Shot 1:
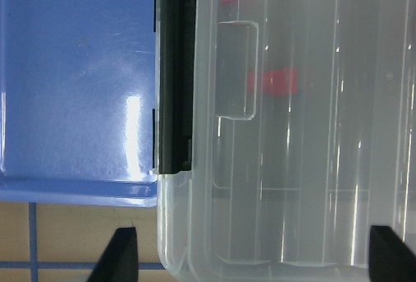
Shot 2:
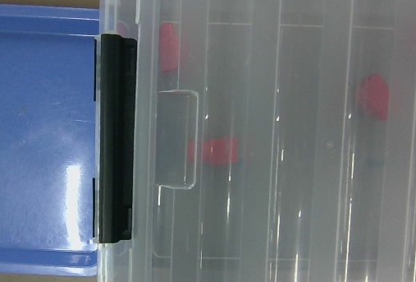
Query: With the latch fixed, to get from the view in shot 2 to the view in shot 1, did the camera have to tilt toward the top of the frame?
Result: no
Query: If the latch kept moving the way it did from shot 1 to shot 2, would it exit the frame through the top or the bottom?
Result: the bottom
